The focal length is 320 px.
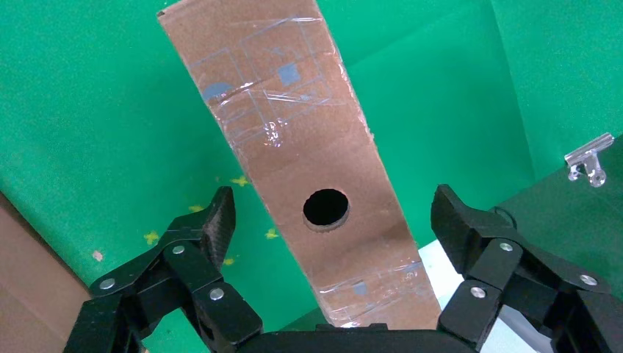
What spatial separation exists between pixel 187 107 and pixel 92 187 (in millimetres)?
132

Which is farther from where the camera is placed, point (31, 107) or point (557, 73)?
point (557, 73)

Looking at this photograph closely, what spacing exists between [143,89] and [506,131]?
0.449 m

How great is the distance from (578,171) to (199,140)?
21.45 inches

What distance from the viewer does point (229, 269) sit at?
1.351 feet

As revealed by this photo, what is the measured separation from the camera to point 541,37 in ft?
1.314

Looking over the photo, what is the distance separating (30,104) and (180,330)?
0.314 metres

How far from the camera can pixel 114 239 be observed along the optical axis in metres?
0.360

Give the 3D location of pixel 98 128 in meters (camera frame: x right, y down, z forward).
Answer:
(-0.214, -0.052, 0.319)

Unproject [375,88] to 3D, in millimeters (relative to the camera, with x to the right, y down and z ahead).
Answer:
(73, -106, 369)

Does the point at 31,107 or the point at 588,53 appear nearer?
the point at 31,107

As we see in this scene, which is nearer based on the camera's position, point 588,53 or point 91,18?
point 91,18

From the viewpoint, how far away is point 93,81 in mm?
304

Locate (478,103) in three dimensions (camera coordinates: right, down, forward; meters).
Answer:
(0.214, -0.099, 0.409)

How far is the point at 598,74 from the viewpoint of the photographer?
1.442 ft

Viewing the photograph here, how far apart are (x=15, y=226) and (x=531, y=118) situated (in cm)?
63.3

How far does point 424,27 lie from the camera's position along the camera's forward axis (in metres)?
0.359

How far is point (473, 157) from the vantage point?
43.4 centimetres

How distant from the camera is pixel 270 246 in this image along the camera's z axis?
41.6cm

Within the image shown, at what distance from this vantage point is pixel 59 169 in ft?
1.060

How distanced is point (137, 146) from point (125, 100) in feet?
0.156
